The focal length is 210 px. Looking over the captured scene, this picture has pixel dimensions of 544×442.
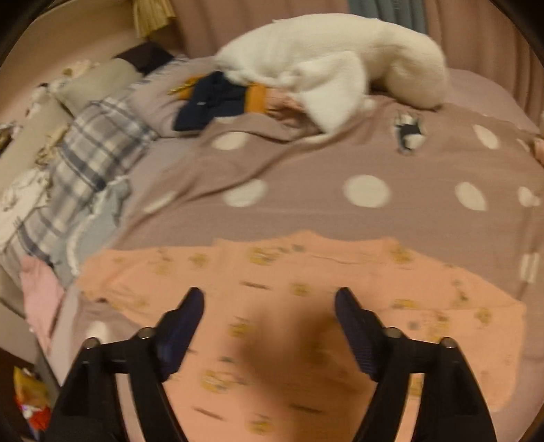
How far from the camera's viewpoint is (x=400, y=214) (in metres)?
0.266

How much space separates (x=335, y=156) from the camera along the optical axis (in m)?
0.369

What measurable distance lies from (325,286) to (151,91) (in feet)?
2.665

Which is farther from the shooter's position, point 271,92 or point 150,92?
point 150,92

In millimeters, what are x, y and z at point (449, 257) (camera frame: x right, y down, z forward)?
(233, 43, 207)

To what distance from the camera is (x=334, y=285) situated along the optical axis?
232 mm

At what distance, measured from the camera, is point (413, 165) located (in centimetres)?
31.1

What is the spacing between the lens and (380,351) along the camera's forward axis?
0.216 feet

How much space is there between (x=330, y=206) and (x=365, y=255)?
93 millimetres

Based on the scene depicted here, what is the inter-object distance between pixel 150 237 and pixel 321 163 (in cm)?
34.3

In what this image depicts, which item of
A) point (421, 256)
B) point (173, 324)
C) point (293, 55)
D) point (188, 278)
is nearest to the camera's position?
point (173, 324)

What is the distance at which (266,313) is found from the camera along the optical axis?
8.89 inches

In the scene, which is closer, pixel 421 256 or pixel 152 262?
pixel 421 256

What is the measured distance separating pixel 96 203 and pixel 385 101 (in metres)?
0.770

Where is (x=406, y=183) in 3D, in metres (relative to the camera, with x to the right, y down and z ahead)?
(0.217, -0.064, 0.295)

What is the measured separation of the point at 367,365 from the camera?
6.8 centimetres

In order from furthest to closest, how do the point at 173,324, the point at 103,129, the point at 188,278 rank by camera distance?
1. the point at 103,129
2. the point at 188,278
3. the point at 173,324

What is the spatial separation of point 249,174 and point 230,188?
47mm

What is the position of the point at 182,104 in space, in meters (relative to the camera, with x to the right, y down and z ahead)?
(-0.306, -0.406, 0.614)

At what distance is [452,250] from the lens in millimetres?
210

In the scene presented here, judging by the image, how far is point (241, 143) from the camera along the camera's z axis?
42.2 centimetres

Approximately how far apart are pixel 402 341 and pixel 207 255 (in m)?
0.280

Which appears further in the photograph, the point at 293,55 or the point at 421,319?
the point at 293,55
